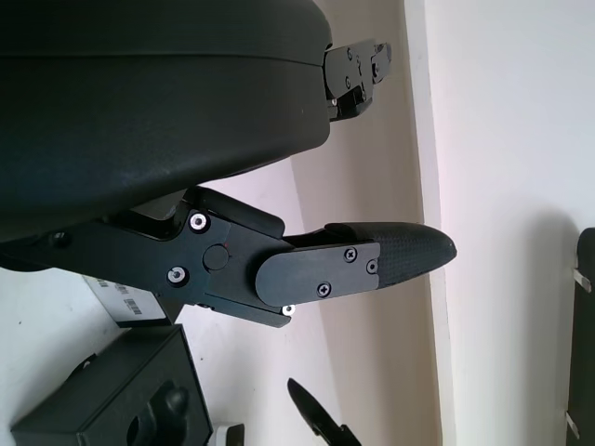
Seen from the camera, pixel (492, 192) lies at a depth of 49.1 centimetres.
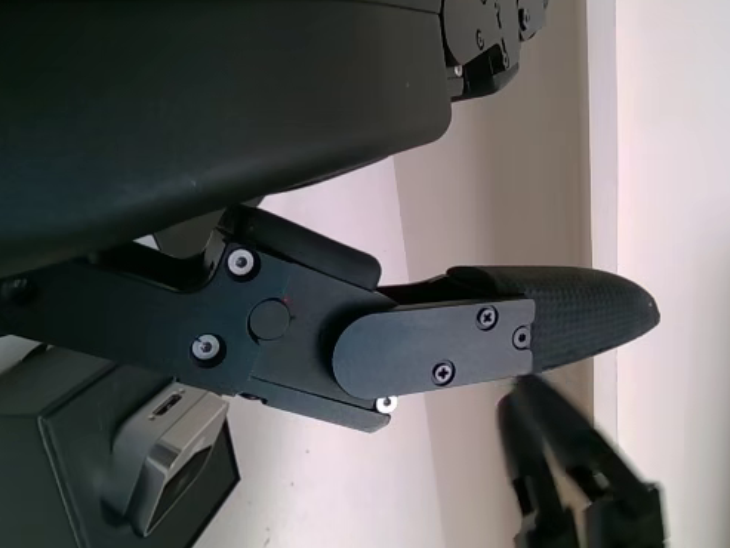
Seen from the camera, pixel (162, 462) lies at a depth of 16.5 centimetres.
